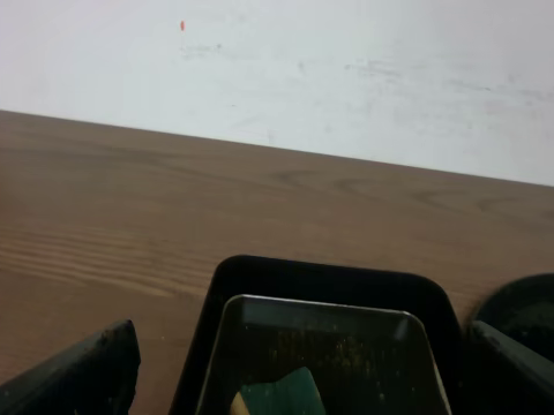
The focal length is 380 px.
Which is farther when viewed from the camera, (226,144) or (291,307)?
(226,144)

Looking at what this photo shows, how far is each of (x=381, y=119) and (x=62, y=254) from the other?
454mm

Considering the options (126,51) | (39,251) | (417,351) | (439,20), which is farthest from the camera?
(126,51)

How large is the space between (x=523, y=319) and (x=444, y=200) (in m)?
0.23

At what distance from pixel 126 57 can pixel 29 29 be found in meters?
0.14

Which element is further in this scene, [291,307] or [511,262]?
[511,262]

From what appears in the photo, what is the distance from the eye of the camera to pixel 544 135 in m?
0.55

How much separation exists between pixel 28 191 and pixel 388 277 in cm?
41.0

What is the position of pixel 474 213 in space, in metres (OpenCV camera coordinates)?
(0.275, 0.009, 0.502)

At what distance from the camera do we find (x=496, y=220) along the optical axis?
1.604 feet

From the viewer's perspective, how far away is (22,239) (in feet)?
1.23

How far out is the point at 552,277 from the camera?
14.34 inches

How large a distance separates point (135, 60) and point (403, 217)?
448mm

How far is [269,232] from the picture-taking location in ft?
1.38

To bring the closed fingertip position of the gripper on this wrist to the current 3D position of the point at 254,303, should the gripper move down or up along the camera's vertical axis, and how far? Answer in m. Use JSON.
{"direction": "down", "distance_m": 0.049}

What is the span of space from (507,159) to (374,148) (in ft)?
0.71

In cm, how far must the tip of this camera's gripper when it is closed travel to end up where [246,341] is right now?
21.4

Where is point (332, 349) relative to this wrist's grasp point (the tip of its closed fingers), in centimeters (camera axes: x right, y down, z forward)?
(3.9, 7.9, 19.9)

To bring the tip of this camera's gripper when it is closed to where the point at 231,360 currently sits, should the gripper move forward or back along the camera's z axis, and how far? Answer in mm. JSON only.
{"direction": "forward", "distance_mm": 185}

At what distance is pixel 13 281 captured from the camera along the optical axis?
329 mm

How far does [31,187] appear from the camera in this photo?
45.6 centimetres

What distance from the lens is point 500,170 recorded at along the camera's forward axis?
592mm

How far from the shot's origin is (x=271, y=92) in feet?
1.86

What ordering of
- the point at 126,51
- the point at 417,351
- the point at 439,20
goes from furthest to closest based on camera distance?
the point at 126,51 → the point at 439,20 → the point at 417,351

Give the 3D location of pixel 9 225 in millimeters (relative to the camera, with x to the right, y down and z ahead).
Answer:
(-269, 18, 393)

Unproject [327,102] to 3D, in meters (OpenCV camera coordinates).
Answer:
(0.077, -0.160, 0.565)
